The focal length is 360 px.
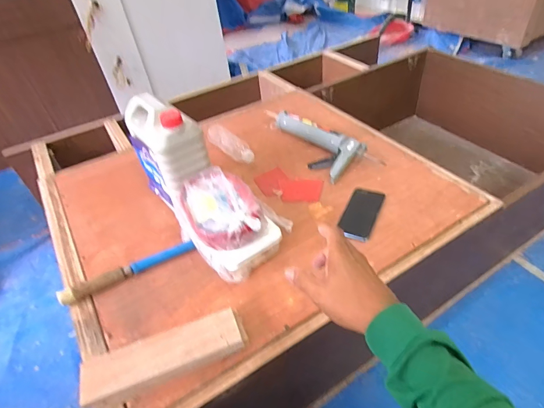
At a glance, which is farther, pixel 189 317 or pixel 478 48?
pixel 478 48

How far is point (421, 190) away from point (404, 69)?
84.2 cm

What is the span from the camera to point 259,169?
93.6 cm

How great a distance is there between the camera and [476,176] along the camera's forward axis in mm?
1304

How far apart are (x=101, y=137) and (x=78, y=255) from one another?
0.572 meters

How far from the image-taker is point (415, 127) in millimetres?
1565

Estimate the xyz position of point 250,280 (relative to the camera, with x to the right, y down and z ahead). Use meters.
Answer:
(-0.039, 0.148, 0.672)

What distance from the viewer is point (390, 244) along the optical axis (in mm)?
699

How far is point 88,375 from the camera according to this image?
0.525m

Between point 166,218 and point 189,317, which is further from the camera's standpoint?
point 166,218

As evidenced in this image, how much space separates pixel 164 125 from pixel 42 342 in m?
0.765

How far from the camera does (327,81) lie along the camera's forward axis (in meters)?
1.545

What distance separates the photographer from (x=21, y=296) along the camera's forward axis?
1111 mm

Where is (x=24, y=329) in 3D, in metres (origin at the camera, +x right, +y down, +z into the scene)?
(-0.702, 0.361, 1.038)

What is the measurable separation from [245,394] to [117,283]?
34.7 cm

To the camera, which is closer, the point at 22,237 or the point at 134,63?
the point at 22,237

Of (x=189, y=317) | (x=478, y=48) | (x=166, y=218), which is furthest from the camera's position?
(x=478, y=48)

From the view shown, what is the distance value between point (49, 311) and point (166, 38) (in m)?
1.253

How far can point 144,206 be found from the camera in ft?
2.897

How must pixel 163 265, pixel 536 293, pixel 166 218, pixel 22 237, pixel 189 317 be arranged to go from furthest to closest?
pixel 22 237 → pixel 536 293 → pixel 166 218 → pixel 163 265 → pixel 189 317

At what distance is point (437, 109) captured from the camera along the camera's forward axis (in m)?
1.552

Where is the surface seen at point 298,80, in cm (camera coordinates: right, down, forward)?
(11.6, -51.4, 153.8)

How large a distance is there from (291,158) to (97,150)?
663 mm
